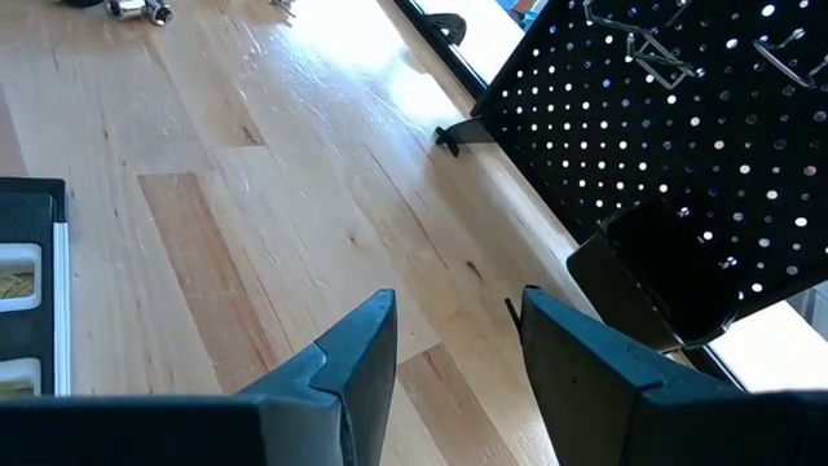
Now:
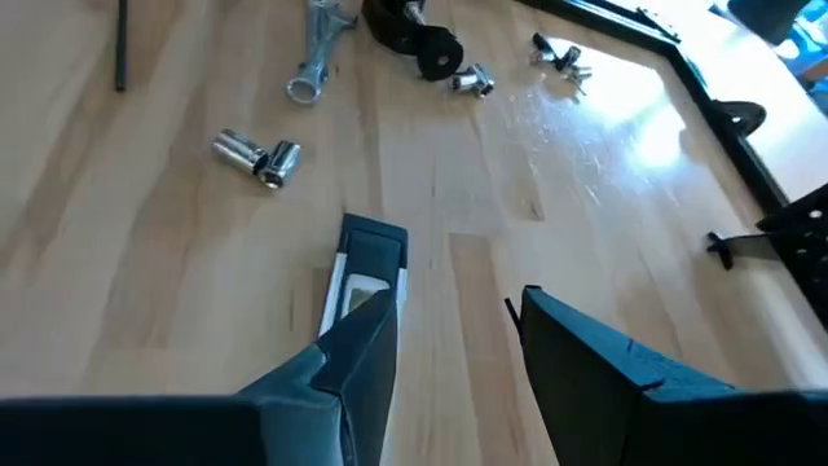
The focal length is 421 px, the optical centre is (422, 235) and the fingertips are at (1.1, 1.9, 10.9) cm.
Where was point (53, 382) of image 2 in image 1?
out of view
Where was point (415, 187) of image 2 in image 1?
[76, 131]
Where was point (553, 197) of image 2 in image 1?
[271, 119]
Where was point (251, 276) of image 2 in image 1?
out of view
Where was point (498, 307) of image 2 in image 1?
[221, 243]
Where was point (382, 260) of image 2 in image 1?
[21, 220]
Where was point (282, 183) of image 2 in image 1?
out of view
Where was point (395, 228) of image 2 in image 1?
[41, 181]
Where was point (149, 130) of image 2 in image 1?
out of view
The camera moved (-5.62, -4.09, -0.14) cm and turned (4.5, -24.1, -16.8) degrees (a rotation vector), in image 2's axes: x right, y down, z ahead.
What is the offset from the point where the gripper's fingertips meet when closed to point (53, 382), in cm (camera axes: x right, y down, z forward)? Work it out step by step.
Match in image 1: out of view, so can't triangulate
Estimated depth ~ 16.4 cm
Right of the camera = (x - centre x) * depth / focal length = (53 - 422) * 16.4 / 421 = -14.4 cm
Down from the camera = (y - centre y) * depth / focal length = (382 - 235) * 16.4 / 421 = 5.7 cm
Offset = (right, down, depth) - fingertips = (-14.4, 5.7, 16.4) - (1.1, 1.9, 10.9) = (-15.5, 3.8, 5.5) cm
Between the fingers? no
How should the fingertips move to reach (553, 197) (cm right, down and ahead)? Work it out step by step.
Match in image 1: (271, 119)
Lens distortion: small
Corrected for the turn = (271, 119) rotated by (-4.5, 24.1, 16.8) degrees = (485, 147)
Shift in x = 485 - 553 = -68 px
Pixels from centre = 485 - 422 = 63 px
Depth = (focal length * move right - pixels from centre * move ahead) / shift = (421 * (-5.62) - 63 * (-0.14)) / (-68) = (-2366.02 - (-8.82)) / (-68) = -2357.2 / (-68) = 34.7 cm
Right of the camera = (x - centre x) * depth / focal length = (553 - 422) * 34.7 / 421 = 10.8 cm
Down from the camera = (y - centre y) * depth / focal length = (197 - 235) * 34.7 / 421 = -3.1 cm
Offset = (right, down, depth) - fingertips = (10.8, -3.1, 34.7) - (1.1, 1.9, 10.9) = (9.7, -5.0, 23.8) cm
Between the fingers? no
